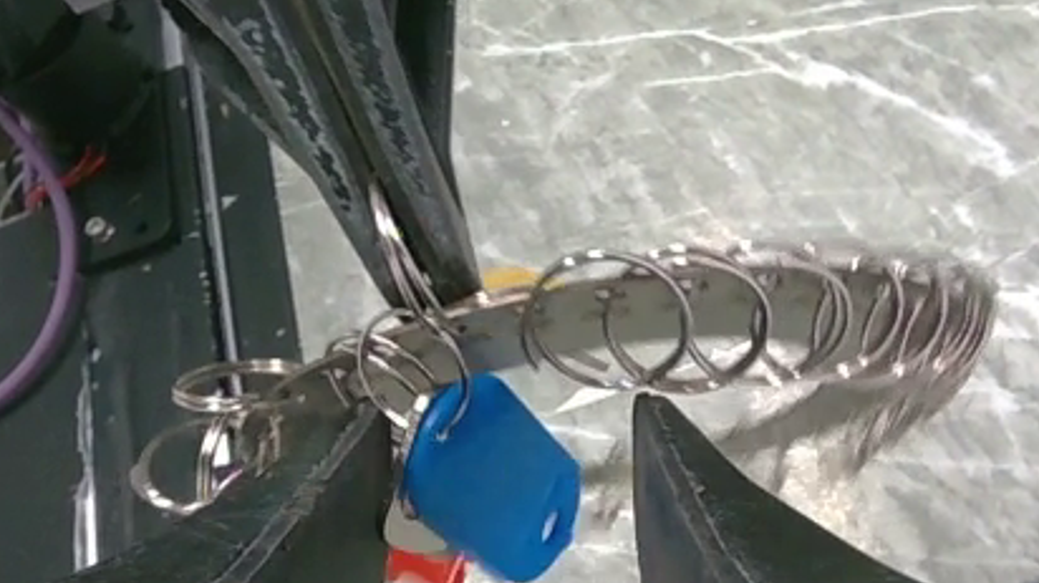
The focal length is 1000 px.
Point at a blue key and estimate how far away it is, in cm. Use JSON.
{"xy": [487, 480], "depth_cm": 13.8}
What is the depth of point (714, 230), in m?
0.42
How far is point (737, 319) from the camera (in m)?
0.14
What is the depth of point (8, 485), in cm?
43.7
